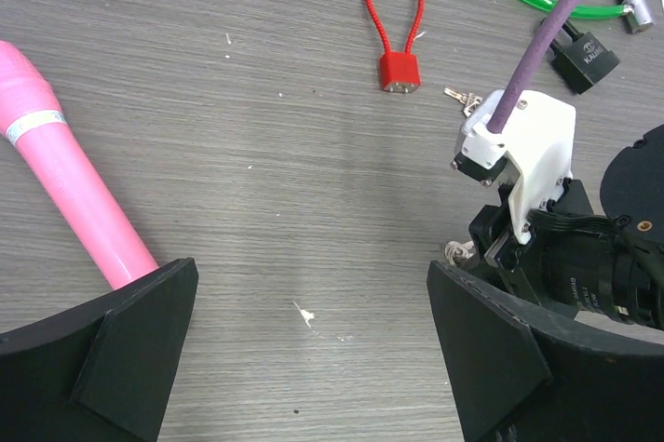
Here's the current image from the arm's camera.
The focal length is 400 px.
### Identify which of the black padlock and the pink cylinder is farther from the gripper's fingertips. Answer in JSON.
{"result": "black padlock"}

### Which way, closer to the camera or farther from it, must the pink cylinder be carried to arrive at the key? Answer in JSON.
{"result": "farther"}

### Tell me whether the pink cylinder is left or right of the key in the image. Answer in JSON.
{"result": "left"}

